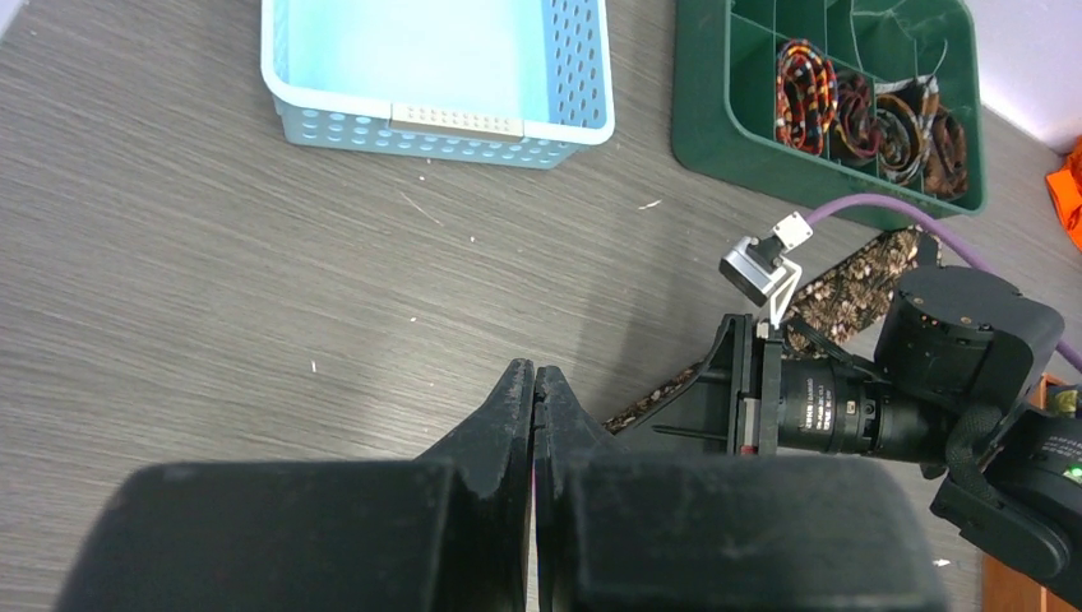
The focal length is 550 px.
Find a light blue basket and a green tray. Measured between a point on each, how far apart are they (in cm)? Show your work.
Light blue basket: pixel (444, 79), depth: about 40.5 cm
Green tray: pixel (881, 37), depth: about 56.4 cm
Difference across the image: about 43.8 cm
Depth difference = 56.4 - 40.5 = 15.9 cm
Total distance = sqrt(difference across the image^2 + depth difference^2) = sqrt(43.8^2 + 15.9^2) = 46.6 cm
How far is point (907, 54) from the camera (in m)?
0.55
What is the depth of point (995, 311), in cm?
26.7
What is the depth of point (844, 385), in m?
0.32
